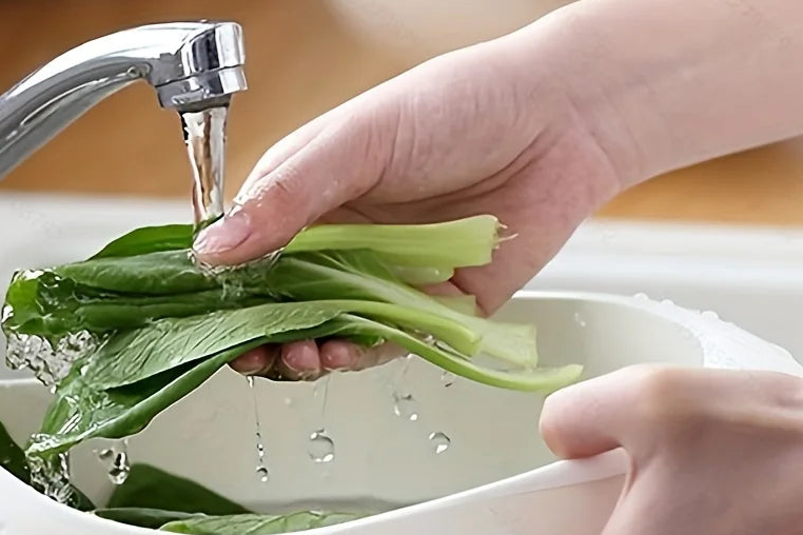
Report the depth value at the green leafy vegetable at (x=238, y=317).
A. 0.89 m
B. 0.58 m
A. 0.89 m

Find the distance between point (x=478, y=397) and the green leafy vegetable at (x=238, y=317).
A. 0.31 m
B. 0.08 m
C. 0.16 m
C. 0.16 m

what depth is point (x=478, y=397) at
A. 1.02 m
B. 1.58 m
A. 1.02 m

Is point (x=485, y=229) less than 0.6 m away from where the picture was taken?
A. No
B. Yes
A. No

